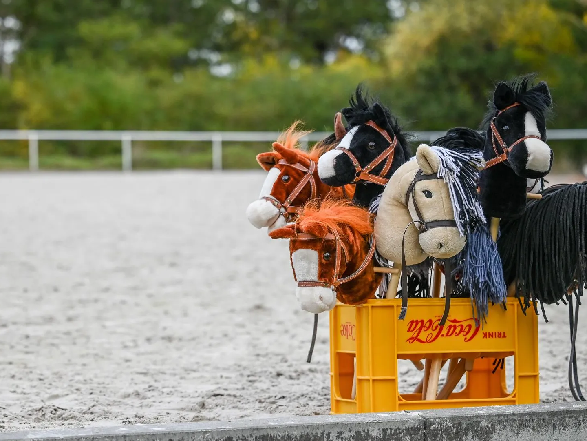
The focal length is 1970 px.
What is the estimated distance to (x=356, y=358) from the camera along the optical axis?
679 cm

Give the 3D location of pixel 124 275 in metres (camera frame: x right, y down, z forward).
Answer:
(-1.42, 0.46, 16.56)

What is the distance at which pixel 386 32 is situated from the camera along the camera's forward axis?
7272cm

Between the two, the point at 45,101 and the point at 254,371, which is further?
the point at 45,101

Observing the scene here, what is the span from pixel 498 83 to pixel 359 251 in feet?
2.36

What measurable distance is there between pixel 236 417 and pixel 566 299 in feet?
4.65

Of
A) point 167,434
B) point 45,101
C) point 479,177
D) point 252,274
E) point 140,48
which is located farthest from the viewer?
point 140,48

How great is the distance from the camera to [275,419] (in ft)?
19.9

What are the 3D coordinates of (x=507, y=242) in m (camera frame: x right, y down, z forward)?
(0.76, 0.08, 7.01)

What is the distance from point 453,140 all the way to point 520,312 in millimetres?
676

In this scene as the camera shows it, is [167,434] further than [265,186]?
No

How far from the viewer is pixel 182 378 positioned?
31.1 feet

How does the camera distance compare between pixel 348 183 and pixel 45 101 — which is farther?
pixel 45 101

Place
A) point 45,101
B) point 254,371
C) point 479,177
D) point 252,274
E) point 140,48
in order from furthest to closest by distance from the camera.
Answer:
point 140,48 → point 45,101 → point 252,274 → point 254,371 → point 479,177

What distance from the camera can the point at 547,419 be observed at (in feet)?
20.5

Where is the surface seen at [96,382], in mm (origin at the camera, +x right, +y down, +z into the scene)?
(-917, 756, 9222)

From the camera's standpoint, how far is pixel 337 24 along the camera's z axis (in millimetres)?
71299

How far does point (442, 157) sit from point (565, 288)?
659 millimetres

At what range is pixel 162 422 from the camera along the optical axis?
297 inches

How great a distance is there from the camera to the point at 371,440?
6.03m

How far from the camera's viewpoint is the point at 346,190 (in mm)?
7268

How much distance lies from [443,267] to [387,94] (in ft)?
140

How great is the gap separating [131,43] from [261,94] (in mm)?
13735
